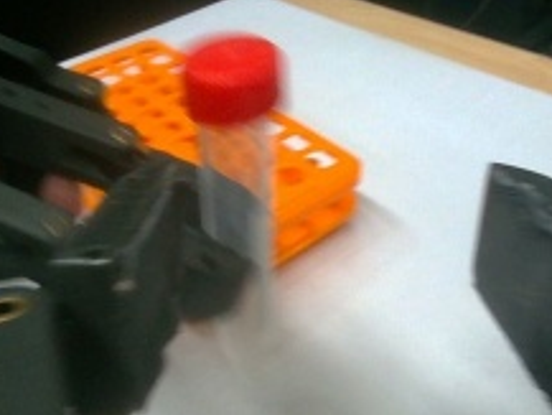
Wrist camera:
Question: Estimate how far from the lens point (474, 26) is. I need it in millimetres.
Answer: about 1533 millimeters

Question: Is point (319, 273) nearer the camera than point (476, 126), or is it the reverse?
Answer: point (319, 273)

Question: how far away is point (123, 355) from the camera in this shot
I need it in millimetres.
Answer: about 72 millimeters

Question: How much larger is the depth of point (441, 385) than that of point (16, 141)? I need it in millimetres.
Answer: about 95 millimeters

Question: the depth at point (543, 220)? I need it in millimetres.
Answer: about 80 millimeters

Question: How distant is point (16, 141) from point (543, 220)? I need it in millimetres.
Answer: about 138 millimeters

